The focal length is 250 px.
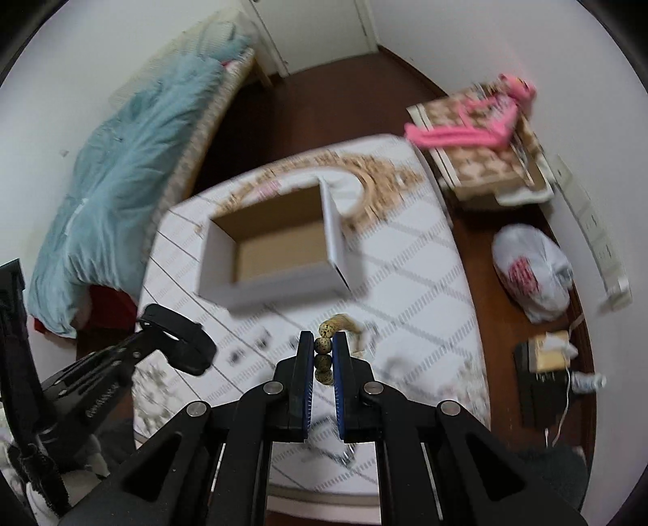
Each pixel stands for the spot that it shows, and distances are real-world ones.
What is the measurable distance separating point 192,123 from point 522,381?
4.409ft

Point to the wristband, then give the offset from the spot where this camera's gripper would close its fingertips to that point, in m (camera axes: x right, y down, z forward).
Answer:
(180,336), offset (-0.112, 0.011, 0.040)

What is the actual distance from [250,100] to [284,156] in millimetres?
1131

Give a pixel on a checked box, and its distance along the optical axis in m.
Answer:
(476, 167), 0.563 m

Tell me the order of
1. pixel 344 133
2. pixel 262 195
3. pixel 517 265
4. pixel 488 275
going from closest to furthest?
1. pixel 262 195
2. pixel 517 265
3. pixel 488 275
4. pixel 344 133

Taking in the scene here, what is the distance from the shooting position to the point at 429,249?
28.8cm

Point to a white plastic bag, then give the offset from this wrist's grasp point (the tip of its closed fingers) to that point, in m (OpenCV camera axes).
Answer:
[531,275], offset (0.502, -0.036, 0.316)

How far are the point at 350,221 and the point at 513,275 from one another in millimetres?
478

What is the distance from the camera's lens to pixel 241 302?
0.319 metres

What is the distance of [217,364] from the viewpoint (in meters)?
0.314

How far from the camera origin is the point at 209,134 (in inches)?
30.72

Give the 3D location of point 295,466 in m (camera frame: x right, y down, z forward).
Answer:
(-0.032, 0.225, 0.230)

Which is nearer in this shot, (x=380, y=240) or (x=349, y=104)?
(x=380, y=240)

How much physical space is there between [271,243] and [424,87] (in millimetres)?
1545

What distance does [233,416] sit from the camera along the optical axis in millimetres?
61

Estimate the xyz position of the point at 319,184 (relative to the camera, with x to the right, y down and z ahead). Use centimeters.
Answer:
(-0.3, -11.2, 29.4)

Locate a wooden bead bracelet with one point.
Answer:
[324,350]

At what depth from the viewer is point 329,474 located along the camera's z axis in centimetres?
21.6

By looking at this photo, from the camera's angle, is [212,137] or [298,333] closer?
[298,333]

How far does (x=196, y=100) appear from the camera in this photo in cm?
69.4

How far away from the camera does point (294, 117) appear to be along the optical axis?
52.01 inches
